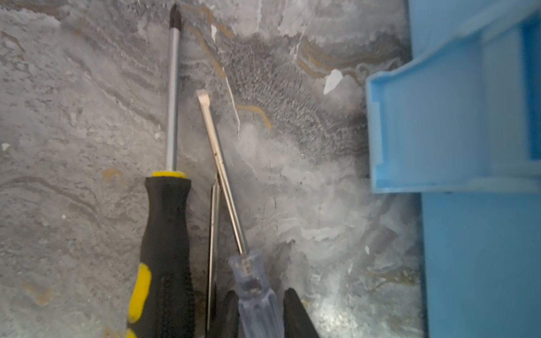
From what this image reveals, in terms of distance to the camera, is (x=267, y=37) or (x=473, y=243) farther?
(x=267, y=37)

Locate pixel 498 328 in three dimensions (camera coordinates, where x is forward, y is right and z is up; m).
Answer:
(0.068, 0.073, -0.048)

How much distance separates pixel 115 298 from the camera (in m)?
0.092

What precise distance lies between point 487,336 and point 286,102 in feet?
0.365

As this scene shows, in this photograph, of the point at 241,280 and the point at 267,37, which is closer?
the point at 241,280

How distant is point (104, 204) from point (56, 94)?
0.054 m

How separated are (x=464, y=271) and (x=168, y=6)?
0.166 m

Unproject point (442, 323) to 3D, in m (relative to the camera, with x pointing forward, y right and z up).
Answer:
(0.090, 0.074, -0.062)

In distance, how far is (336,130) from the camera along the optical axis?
106 mm

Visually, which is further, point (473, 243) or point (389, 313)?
point (389, 313)

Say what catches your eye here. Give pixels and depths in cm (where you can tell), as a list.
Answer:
- table (47,118): 9.6 cm
- clear-handled screwdriver (225,183)
- black-and-yellow screwdriver (165,248): 7.9 cm

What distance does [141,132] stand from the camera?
0.325 feet

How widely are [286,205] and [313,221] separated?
1.5cm

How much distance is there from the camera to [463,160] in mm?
69

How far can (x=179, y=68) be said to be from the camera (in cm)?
10.1

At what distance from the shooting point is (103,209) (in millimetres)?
95

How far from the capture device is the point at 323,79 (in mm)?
108

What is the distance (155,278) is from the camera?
75 mm
